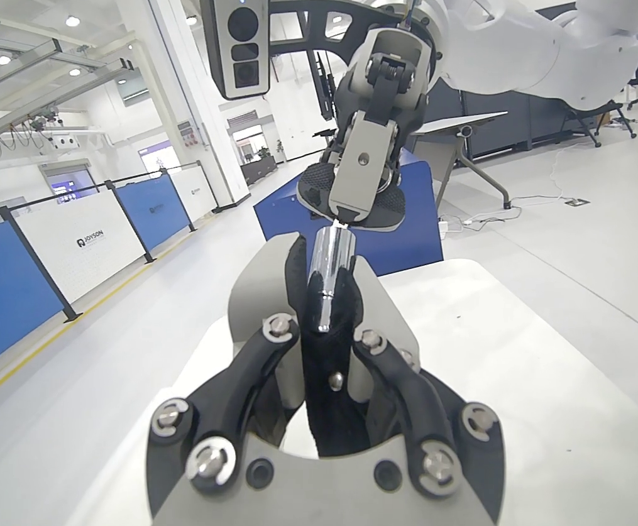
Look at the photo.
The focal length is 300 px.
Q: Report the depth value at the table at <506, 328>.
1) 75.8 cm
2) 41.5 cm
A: 2) 41.5 cm
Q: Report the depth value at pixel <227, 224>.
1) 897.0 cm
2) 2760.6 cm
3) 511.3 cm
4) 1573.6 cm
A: 3) 511.3 cm
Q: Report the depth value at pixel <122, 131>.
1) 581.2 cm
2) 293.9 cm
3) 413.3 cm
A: 1) 581.2 cm
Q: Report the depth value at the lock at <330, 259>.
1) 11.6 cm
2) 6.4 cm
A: 1) 11.6 cm
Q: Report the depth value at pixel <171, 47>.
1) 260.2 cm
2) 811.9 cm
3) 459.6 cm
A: 3) 459.6 cm
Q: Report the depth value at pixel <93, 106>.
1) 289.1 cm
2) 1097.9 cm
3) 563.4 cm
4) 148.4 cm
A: 3) 563.4 cm
